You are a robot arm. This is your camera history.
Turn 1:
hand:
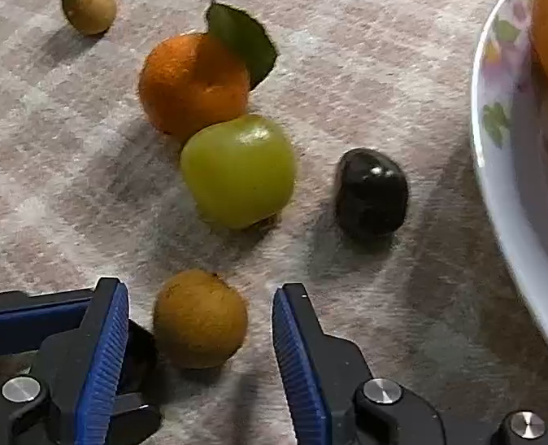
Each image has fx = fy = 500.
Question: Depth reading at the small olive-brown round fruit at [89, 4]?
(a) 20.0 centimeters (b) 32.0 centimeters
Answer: a

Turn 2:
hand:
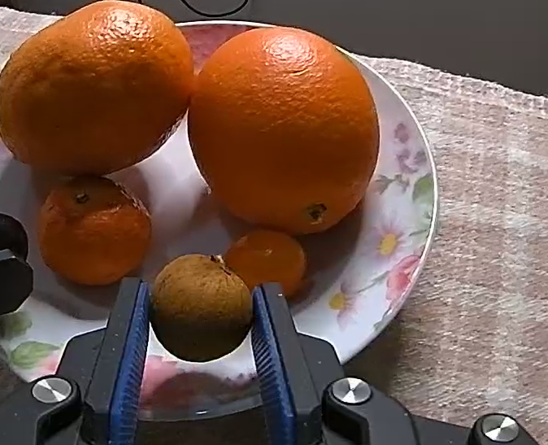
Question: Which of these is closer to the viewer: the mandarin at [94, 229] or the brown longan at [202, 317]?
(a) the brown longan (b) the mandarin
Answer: a

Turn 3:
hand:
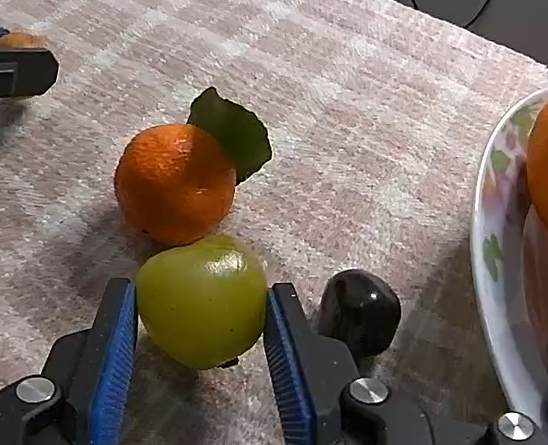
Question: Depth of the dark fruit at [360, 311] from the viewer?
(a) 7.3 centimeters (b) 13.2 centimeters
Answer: b

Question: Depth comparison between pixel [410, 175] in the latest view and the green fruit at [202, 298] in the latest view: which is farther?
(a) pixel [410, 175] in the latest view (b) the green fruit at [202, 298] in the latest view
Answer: a

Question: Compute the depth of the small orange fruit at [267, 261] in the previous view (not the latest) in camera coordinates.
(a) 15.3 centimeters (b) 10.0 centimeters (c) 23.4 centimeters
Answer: a

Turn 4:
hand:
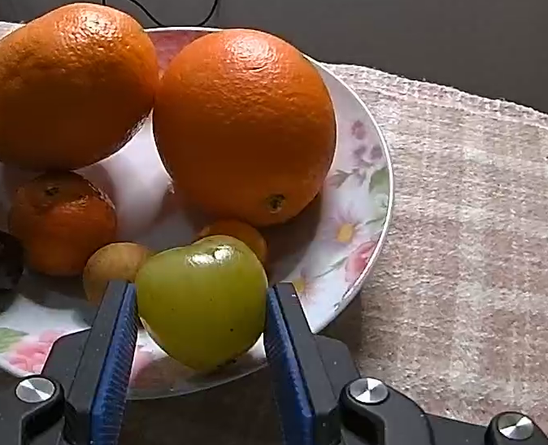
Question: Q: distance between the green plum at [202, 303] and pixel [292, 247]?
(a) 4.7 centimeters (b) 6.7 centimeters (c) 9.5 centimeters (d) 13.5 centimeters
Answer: b

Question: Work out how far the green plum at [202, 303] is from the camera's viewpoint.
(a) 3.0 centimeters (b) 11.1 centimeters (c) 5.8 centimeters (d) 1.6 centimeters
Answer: b

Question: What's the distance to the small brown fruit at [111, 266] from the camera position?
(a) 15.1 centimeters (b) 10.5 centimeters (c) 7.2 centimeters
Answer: a

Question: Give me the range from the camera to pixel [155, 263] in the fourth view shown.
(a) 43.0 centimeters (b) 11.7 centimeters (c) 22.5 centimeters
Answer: b

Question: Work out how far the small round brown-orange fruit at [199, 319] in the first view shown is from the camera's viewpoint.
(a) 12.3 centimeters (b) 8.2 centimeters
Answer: a

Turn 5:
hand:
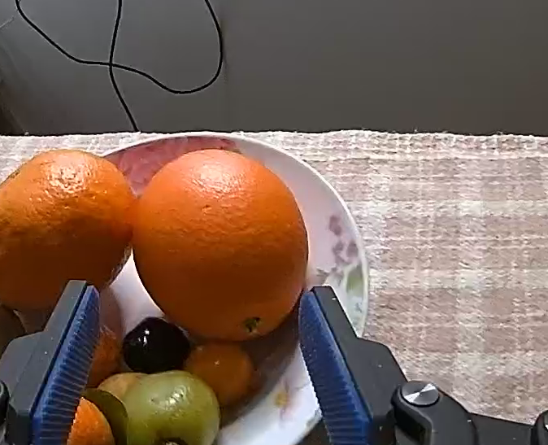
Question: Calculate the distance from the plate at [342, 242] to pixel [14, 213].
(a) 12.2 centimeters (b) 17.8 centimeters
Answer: a

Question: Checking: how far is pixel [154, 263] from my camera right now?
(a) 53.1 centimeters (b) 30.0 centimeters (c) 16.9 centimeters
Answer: c

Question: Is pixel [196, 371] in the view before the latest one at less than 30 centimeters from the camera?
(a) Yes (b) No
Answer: a

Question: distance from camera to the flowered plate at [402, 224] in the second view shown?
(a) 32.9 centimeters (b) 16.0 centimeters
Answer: b

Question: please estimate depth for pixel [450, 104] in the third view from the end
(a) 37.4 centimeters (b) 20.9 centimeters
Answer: b

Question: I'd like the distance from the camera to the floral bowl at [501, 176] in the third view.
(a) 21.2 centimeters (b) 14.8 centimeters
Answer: b

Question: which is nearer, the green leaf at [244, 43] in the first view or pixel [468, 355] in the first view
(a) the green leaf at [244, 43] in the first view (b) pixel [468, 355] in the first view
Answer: b

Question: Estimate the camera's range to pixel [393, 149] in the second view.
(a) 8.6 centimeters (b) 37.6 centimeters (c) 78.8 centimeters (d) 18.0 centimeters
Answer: d

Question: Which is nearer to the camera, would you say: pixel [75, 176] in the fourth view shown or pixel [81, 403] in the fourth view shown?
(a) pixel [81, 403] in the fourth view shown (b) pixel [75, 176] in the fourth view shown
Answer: a

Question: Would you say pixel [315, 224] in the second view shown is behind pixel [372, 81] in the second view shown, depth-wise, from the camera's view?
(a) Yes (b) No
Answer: b

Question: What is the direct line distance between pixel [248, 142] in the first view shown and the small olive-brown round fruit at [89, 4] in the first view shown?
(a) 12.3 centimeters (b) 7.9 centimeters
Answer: a

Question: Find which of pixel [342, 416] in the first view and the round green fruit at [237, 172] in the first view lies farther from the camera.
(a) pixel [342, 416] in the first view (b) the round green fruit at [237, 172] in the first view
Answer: b

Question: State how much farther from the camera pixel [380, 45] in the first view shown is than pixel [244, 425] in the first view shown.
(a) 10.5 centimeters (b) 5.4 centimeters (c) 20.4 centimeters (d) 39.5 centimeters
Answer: b

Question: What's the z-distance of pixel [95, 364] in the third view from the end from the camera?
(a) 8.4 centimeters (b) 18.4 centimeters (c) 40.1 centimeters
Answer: a

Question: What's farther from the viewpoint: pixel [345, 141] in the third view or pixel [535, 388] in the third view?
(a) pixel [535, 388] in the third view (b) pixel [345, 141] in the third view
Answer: b

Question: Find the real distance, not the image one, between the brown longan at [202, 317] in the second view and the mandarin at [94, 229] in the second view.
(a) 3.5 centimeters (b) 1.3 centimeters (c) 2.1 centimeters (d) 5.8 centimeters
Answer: d

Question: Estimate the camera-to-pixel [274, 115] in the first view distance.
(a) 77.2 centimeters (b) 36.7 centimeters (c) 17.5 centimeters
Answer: c

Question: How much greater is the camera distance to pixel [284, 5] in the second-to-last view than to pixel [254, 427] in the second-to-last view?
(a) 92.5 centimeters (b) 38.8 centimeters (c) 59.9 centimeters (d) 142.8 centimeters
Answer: b

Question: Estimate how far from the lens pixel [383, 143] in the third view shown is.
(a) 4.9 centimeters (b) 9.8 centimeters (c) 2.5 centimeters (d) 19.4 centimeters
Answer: d

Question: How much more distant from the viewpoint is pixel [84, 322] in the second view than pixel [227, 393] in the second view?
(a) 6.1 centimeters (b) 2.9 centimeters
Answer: b

